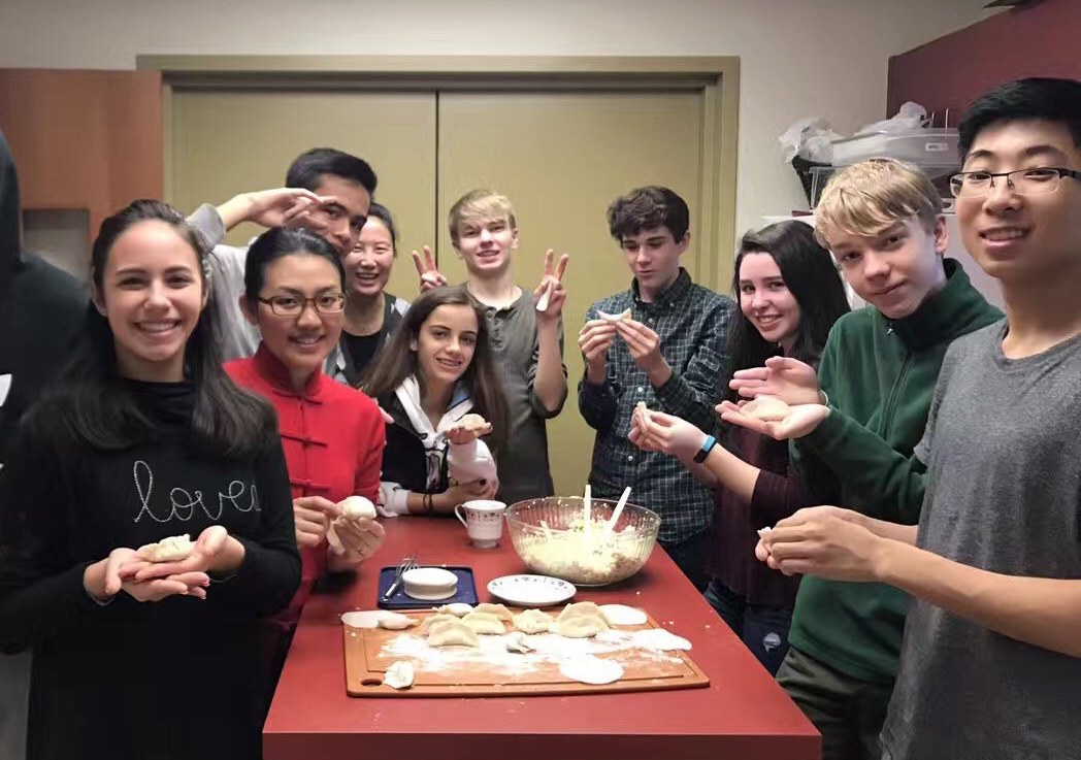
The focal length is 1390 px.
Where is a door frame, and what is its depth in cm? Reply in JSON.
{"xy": [499, 76], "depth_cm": 430.7}
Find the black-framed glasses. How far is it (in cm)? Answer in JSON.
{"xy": [302, 302], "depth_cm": 254.6}
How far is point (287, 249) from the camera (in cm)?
257.8
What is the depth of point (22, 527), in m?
2.130
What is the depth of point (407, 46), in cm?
424.5
